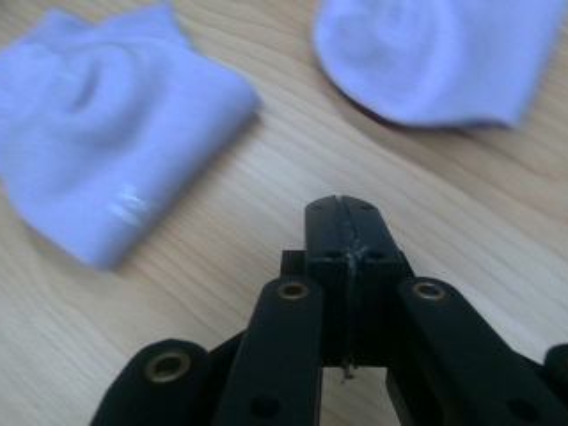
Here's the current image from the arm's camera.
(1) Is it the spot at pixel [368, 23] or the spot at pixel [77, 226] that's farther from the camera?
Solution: The spot at pixel [368, 23]
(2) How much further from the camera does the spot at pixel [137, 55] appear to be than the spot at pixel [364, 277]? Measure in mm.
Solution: Around 79 millimetres
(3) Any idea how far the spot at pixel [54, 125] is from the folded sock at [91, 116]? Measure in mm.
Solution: Around 14 millimetres
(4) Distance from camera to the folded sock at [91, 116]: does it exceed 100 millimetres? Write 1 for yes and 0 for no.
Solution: 1
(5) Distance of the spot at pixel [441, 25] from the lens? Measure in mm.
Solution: Around 152 millimetres
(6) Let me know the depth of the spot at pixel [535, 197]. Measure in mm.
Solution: Around 142 millimetres
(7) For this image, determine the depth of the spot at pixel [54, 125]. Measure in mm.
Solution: Around 152 millimetres
